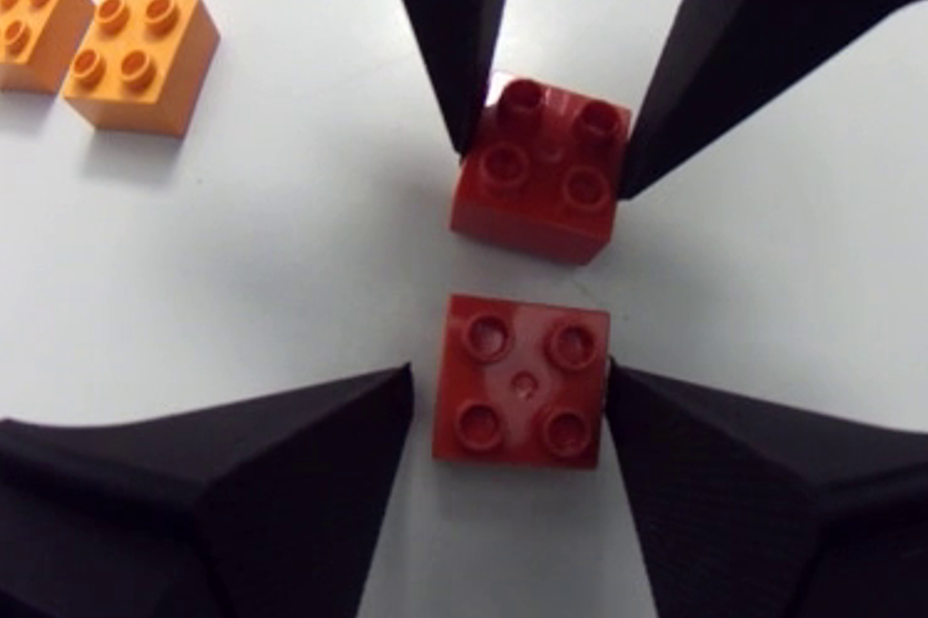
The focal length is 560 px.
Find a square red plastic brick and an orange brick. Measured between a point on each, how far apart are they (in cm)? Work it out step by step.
Square red plastic brick: pixel (522, 376), depth: about 10.2 cm
Orange brick: pixel (147, 48), depth: about 10.6 cm
Difference in the image plane: about 10.9 cm
Depth difference = 10.6 - 10.2 = 0.4 cm
Distance = sqrt(difference in the image plane^2 + depth difference^2) = sqrt(10.9^2 + 0.4^2) = 10.9 cm
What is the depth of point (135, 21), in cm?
11.1
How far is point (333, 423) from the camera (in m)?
0.09
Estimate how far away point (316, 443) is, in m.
0.08
